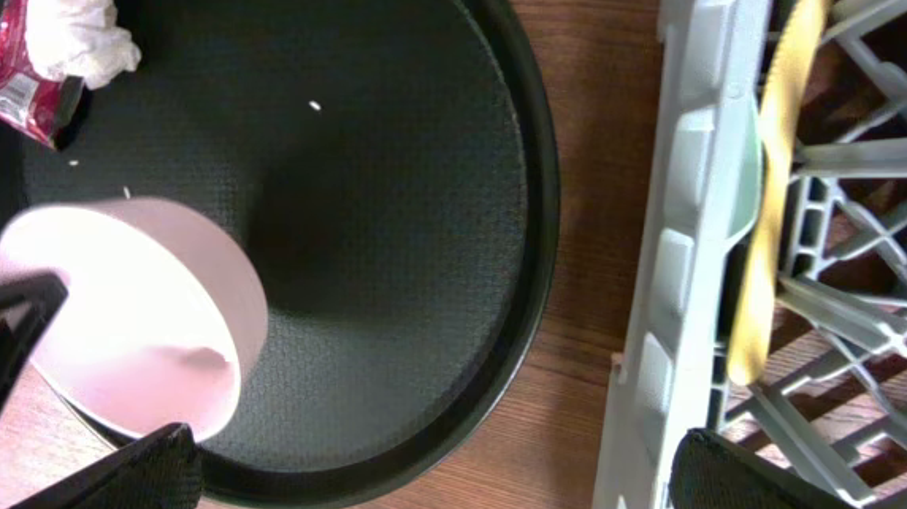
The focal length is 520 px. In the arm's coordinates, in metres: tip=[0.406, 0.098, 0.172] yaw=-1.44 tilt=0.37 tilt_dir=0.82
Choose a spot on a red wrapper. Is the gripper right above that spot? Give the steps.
Red wrapper: at (34, 102)
Going straight down, the gripper lands at: (519, 287)
Gap right in the picture ≈ -0.284 m
Gap up in the picture ≈ 0.098 m
Picture right, in the arm's axes = (cos(yaw), sin(yaw)) = (cos(-1.44), sin(-1.44)) = (0.130, -0.991)
Picture up, in the arm's axes = (-sin(yaw), cos(yaw)) = (0.991, 0.130)
Move = gap right * picture right + gap up * picture up = -0.284 * (0.130, -0.991) + 0.098 * (0.991, 0.130) = (0.060, 0.294) m
New position = tip + move = (0.406, 0.098) + (0.060, 0.294) = (0.466, 0.392) m
Length of the move = sqrt(0.060^2 + 0.294^2) = 0.300 m
Lined up (within 0.02 m)? 0.300 >= 0.02, so no
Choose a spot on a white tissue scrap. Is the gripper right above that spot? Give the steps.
White tissue scrap: at (80, 45)
Going straight down, the gripper lands at: (519, 287)
Gap right in the picture ≈ -0.233 m
Gap up in the picture ≈ 0.123 m
Picture right, in the arm's axes = (cos(yaw), sin(yaw)) = (cos(-1.44), sin(-1.44)) = (0.130, -0.991)
Picture up, in the arm's axes = (-sin(yaw), cos(yaw)) = (0.991, 0.130)
Move = gap right * picture right + gap up * picture up = -0.233 * (0.130, -0.991) + 0.123 * (0.991, 0.130) = (0.092, 0.247) m
New position = tip + move = (0.406, 0.098) + (0.092, 0.247) = (0.498, 0.345) m
Length of the move = sqrt(0.092^2 + 0.247^2) = 0.264 m
Lined up (within 0.02 m)? 0.264 >= 0.02, so no
